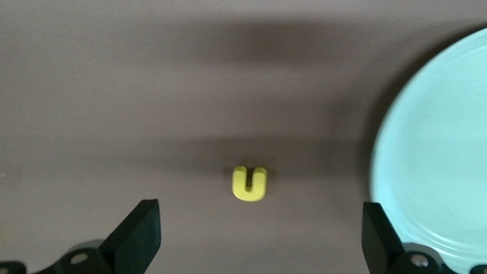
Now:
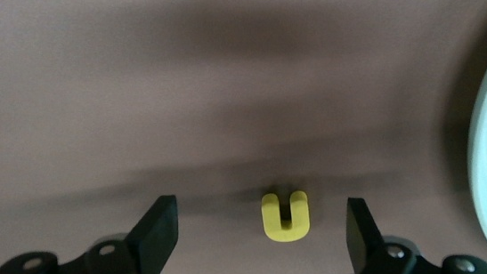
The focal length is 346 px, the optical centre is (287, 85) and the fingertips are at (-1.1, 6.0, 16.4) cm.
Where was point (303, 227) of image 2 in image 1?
[260, 192]
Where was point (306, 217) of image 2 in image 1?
[263, 186]
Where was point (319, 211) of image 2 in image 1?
[273, 183]
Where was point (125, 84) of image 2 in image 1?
[159, 74]
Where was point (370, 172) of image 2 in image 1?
[312, 159]
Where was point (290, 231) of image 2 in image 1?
[250, 194]
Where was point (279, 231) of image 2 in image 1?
[243, 192]
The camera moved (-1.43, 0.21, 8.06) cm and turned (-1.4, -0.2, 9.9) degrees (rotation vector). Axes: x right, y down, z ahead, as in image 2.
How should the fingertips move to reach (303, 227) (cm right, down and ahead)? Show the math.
Same point in image 1: (260, 192)
Lens distortion: small
With the camera's turn undone = (260, 192) rotated by (1.4, 0.2, -9.9) degrees = (279, 186)
Disparity in y = 186 - 227 = -41 px
Pixels from centre = 186 - 85 = 101 px
Depth = (focal length · move down - pixels from centre · move ahead) / disparity = (346 · 0.21 - 101 · 8.06) / (-41) = (72.66 - 814.06) / (-41) = -741.4 / (-41) = 18.1 cm
Right of the camera = (x - centre x) · depth / focal length = (303 - 287) · 18.1 / 346 = 0.8 cm
Down from the camera = (y - centre y) · depth / focal length = (227 - 85) · 18.1 / 346 = 7.4 cm
From the fingertips = (right, down, depth) - fingertips = (0.8, 7.4, 18.1) - (-1.1, 6.0, 16.4) = (1.9, 1.4, 1.7) cm
Is that point where the fingertips would close? no
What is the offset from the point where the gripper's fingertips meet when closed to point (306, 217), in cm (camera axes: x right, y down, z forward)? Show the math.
Same point in image 1: (263, 186)
Lens distortion: small
With the camera's turn undone = (263, 186) rotated by (1.4, 0.2, -9.9) degrees = (281, 179)
Disparity in y = 179 - 217 = -38 px
Pixels from centre = 179 - 85 = 94 px
Depth = (focal length · move down - pixels from centre · move ahead) / disparity = (346 · 0.21 - 94 · 8.06) / (-38) = (72.66 - 757.64) / (-38) = -684.98 / (-38) = 18.0 cm
Right of the camera = (x - centre x) · depth / focal length = (306 - 287) · 18.0 / 346 = 1.0 cm
Down from the camera = (y - centre y) · depth / focal length = (217 - 85) · 18.0 / 346 = 6.9 cm
From the fingertips = (right, down, depth) - fingertips = (1.0, 6.9, 18.0) - (-1.1, 6.0, 16.4) = (2.1, 0.9, 1.6) cm
Is that point where the fingertips would close? maybe
